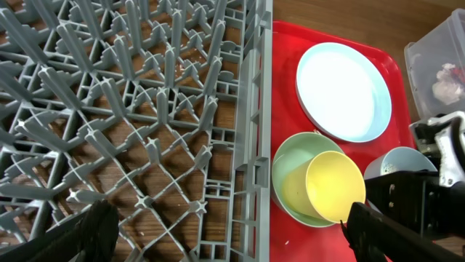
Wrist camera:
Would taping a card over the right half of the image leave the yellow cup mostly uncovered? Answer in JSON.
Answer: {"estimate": "no"}
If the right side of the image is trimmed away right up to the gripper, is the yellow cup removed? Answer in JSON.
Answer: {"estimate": "yes"}
